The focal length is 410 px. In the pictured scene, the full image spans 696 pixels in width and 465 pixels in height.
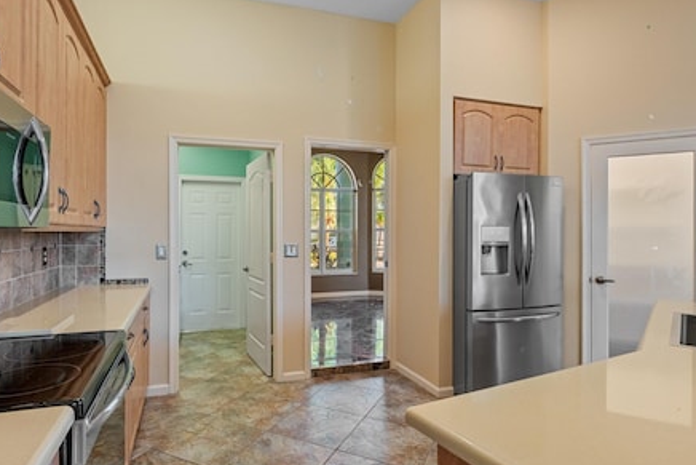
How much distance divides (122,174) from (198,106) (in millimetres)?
812

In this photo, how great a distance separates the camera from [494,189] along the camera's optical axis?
126 inches

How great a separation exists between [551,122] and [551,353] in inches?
75.5

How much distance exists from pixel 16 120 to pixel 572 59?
12.7 ft

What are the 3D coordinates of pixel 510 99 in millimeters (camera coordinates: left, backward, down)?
(-1326, -3558, -1102)

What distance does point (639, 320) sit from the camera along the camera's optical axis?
337cm

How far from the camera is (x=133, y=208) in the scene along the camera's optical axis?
304cm

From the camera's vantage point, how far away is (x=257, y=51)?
3429 mm

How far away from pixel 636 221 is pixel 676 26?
143cm

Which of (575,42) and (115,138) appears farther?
(575,42)

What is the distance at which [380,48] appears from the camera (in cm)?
386

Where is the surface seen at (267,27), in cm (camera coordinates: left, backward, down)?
(70, -347, -175)

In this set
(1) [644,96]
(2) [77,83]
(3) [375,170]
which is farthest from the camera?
(3) [375,170]

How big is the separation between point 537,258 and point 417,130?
55.6 inches

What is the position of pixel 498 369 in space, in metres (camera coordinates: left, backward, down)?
(-1.13, -3.23, 1.05)

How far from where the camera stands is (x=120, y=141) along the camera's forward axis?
3008 millimetres

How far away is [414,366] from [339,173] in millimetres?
4560

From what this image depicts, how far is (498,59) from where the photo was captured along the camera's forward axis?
11.5ft

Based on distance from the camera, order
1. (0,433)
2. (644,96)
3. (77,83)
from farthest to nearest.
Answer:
1. (644,96)
2. (77,83)
3. (0,433)

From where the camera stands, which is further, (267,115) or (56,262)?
(267,115)

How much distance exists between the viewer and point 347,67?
3.73 metres

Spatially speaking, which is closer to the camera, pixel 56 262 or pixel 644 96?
pixel 56 262

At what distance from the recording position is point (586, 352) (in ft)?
11.4
